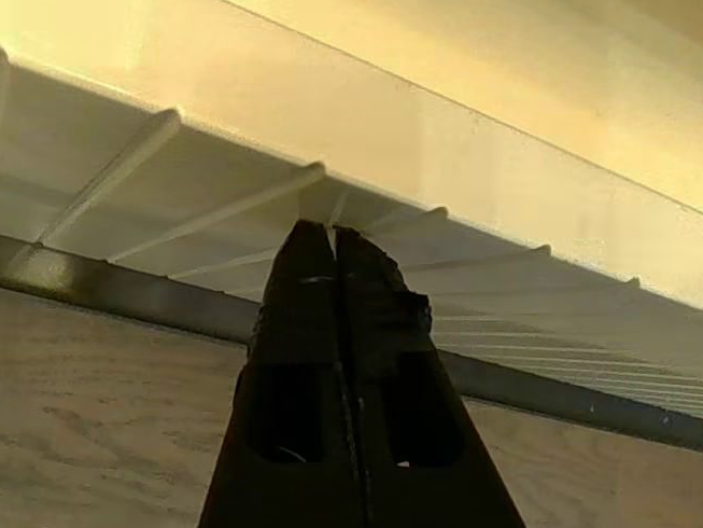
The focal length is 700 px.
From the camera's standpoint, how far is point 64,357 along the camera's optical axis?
0.47 metres

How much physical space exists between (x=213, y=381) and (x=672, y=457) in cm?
52.2

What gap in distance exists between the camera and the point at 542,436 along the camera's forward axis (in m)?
0.68

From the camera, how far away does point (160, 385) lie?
0.50 m

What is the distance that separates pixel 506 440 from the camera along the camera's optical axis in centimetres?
66.1

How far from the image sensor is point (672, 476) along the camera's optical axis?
2.531ft

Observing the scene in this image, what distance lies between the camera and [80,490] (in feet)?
1.52

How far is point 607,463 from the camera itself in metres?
0.72

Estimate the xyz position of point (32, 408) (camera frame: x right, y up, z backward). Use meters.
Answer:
(-0.221, -0.100, -0.454)

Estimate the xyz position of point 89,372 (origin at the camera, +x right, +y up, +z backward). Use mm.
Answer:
(-188, -78, -477)

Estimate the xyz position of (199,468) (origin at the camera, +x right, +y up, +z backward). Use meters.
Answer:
(-0.115, -0.154, -0.508)

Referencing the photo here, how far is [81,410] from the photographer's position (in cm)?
47.1

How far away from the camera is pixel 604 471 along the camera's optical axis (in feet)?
2.36
